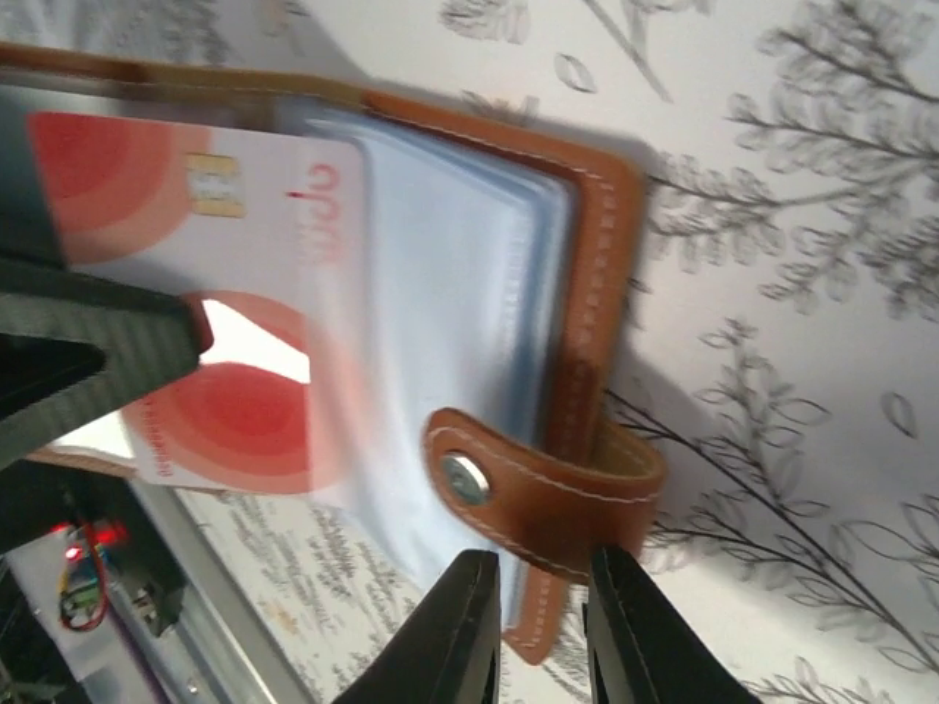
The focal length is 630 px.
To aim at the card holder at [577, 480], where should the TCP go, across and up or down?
0.3 centimeters to the right, 1.8 centimeters up
